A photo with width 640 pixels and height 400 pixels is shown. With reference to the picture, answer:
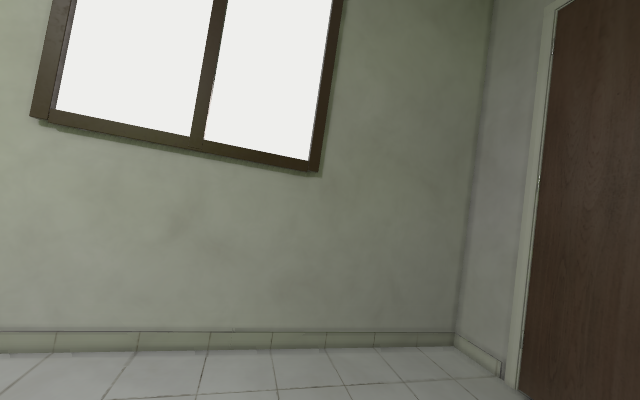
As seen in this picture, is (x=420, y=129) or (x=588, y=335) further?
(x=420, y=129)

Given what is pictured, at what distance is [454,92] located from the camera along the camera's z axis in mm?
1655

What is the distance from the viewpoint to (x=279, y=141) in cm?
131.7

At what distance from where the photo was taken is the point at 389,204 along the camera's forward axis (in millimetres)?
1513

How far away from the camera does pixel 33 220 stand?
1035 millimetres

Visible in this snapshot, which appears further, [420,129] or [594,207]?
[420,129]

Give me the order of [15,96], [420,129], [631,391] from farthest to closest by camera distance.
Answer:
1. [420,129]
2. [15,96]
3. [631,391]

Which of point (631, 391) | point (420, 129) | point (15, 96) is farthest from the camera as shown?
point (420, 129)

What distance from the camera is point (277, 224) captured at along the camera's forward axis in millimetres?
1320

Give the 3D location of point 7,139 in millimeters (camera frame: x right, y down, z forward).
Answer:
(-1263, -244, 1012)

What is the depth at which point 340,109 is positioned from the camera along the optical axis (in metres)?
1.42

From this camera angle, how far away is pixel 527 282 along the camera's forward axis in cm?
128.3

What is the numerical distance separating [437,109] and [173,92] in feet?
4.96

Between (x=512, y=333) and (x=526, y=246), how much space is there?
45.7 cm

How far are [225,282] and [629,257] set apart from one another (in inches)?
66.77

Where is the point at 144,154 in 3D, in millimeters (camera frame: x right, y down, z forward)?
(-805, -209, 1149)

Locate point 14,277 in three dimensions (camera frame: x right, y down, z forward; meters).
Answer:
(-1.240, 0.315, 1.017)

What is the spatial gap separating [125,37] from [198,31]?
1.016ft

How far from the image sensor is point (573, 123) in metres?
1.20

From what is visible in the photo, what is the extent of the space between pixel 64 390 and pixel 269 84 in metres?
1.47

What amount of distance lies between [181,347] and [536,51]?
96.16 inches

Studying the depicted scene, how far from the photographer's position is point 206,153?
1.21 meters

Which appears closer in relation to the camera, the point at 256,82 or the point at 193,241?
the point at 193,241
